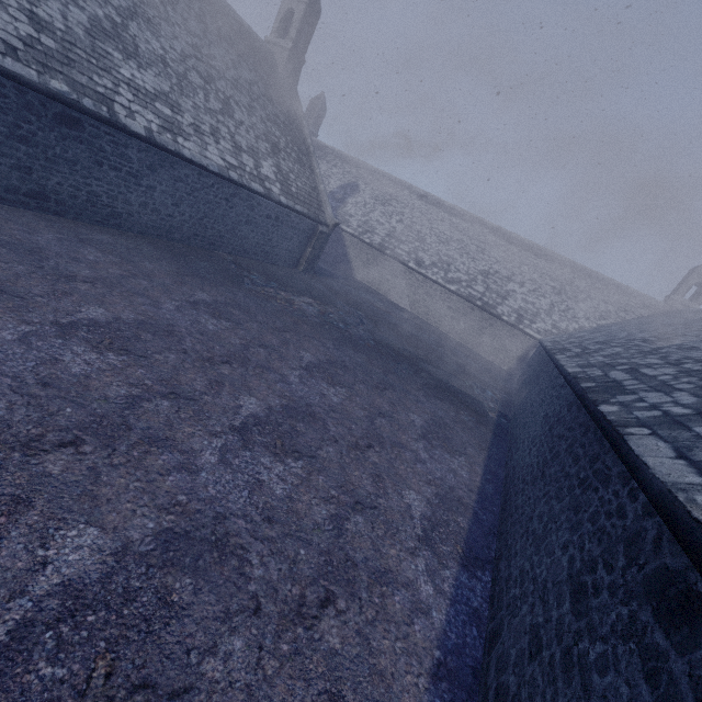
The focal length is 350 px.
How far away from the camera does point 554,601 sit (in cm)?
352

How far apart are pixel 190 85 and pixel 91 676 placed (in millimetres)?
15453

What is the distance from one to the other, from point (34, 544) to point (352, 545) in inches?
129

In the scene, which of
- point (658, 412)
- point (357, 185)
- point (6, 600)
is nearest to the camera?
point (6, 600)

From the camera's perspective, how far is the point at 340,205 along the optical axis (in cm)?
3022

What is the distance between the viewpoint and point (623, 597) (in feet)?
9.00

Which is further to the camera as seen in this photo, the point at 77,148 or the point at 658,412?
the point at 77,148

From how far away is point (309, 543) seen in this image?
4312 millimetres

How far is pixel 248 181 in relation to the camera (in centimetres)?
1378

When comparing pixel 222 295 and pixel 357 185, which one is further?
pixel 357 185

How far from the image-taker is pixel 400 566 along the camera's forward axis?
4684 millimetres

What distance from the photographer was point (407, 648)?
375 cm

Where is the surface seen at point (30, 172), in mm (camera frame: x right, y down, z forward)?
(-7855, -4364, 8594)

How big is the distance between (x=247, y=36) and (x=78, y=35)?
10.3m

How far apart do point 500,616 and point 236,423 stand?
4.42m

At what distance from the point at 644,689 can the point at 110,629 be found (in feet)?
12.2

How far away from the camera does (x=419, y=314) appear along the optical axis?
26609 mm

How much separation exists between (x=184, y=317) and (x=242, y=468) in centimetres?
453

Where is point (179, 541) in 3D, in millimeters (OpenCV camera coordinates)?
(-1752, 1942, 3582)

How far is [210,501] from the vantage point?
4148 mm

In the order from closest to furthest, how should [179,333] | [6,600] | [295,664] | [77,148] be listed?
[6,600] < [295,664] < [179,333] < [77,148]

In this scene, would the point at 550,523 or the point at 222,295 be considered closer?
the point at 550,523

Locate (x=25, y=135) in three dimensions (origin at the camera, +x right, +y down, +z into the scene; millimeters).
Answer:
(-7572, -5018, 8172)
